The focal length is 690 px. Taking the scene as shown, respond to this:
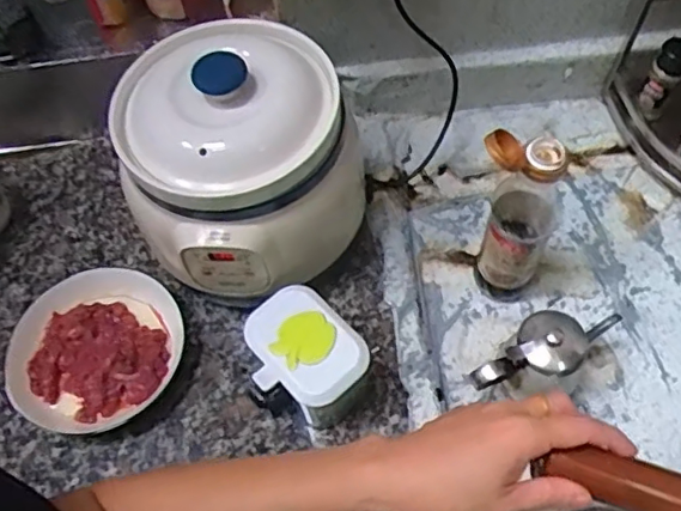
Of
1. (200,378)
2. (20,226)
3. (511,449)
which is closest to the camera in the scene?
(511,449)

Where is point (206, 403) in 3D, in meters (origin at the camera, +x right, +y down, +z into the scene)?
(-0.133, 0.147, 0.694)

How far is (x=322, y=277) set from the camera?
759mm

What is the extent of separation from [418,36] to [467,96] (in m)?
0.116

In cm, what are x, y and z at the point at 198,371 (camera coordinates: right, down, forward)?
(-14.5, 11.8, 71.0)

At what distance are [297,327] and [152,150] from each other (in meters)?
0.206

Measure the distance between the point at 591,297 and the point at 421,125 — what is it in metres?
0.304

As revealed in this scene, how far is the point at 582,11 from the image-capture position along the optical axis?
79.0 centimetres

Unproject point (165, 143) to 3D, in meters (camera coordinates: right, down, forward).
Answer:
(-0.156, -0.101, 0.617)

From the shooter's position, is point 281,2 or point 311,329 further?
point 281,2

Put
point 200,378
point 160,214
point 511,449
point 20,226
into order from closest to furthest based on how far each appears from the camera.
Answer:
1. point 511,449
2. point 160,214
3. point 200,378
4. point 20,226

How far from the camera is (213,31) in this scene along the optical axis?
66.3 centimetres

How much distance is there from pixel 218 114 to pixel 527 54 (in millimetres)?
417

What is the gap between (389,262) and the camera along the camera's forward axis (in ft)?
2.503

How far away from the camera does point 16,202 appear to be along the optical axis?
820 mm

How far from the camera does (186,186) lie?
59.9 cm

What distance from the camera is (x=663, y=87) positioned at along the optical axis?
0.795m

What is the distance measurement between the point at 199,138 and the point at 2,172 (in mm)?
367

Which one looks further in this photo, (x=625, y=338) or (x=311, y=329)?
(x=625, y=338)

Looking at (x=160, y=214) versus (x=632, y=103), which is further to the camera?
(x=632, y=103)

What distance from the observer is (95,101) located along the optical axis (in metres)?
0.829

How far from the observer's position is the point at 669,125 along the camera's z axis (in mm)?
848

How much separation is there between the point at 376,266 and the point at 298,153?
208mm
